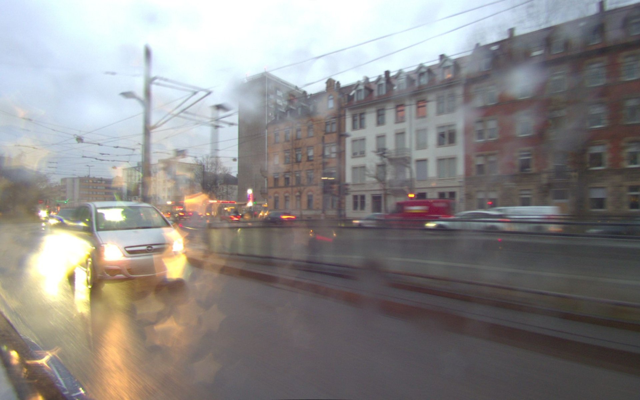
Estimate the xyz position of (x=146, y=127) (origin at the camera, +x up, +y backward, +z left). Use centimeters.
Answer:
(297, -1430, 726)

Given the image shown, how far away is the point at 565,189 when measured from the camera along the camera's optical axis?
29675mm

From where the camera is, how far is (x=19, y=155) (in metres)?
47.1

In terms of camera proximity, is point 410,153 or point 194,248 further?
point 410,153

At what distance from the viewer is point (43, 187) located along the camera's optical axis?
48617mm

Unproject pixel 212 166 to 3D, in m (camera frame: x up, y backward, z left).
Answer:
(0.94, -9.94, 3.05)

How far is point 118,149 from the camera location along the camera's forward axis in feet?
75.0

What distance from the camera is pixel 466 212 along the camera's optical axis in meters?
17.3

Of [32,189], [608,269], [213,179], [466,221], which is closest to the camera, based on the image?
[608,269]

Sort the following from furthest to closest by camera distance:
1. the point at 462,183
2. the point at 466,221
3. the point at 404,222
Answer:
the point at 462,183, the point at 404,222, the point at 466,221

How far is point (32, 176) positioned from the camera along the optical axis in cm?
4586

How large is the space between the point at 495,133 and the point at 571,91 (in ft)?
127

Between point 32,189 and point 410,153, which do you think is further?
point 32,189

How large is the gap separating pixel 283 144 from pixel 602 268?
49.9m

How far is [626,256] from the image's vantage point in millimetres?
3457

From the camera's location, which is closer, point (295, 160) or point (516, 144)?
point (516, 144)

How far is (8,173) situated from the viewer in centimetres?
4490

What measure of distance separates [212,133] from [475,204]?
103 feet

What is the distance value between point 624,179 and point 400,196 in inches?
773

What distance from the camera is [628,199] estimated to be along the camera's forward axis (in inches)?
1057

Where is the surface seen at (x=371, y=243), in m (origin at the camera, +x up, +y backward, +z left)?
(-0.73, -5.53, -0.94)

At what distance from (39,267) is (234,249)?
16.3ft

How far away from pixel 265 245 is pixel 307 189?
41.2 m
